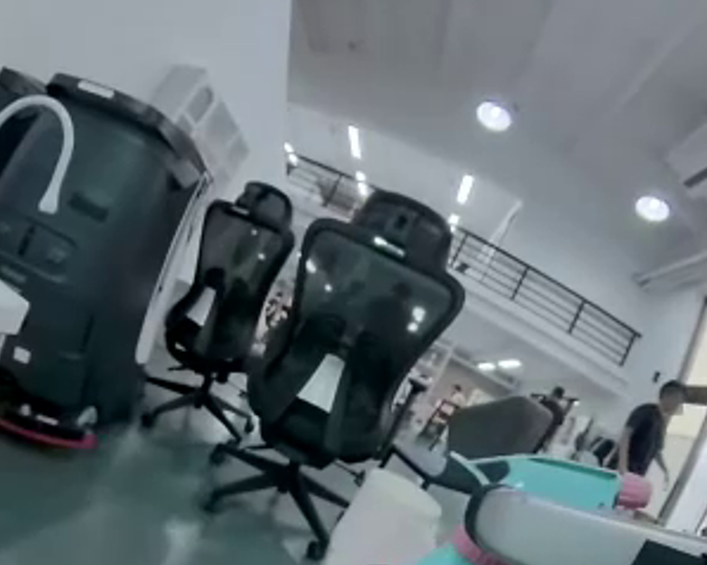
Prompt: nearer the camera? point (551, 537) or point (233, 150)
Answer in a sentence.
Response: Between point (233, 150) and point (551, 537), the nearer to the camera turns out to be point (551, 537).

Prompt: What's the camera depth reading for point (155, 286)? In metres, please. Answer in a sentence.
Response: In this image, the depth of point (155, 286) is roughly 1.20 m.

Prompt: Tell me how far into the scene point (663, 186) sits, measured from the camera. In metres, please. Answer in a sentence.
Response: From the viewpoint of this photo, point (663, 186) is 4.59 m away.

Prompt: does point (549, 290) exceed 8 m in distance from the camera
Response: no

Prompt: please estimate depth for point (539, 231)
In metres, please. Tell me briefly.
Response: The depth at point (539, 231) is 6.23 m.

